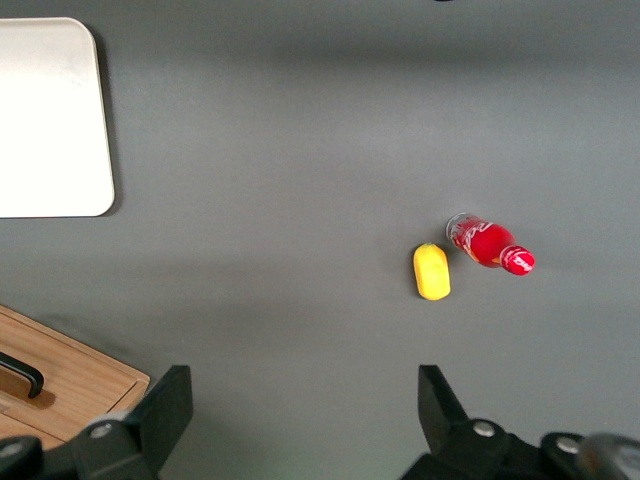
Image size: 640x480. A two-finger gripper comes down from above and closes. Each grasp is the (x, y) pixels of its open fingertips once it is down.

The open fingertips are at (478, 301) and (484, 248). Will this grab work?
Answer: No

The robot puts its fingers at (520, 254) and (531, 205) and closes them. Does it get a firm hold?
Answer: No

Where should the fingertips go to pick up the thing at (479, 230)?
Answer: [[492, 273], [516, 233]]

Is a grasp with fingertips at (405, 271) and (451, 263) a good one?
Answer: No

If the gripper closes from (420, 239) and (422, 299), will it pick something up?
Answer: Yes

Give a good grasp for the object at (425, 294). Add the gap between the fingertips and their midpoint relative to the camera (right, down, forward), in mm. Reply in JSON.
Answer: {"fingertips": [[403, 255], [455, 286]], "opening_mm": 89, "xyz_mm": [151, 44, 553]}

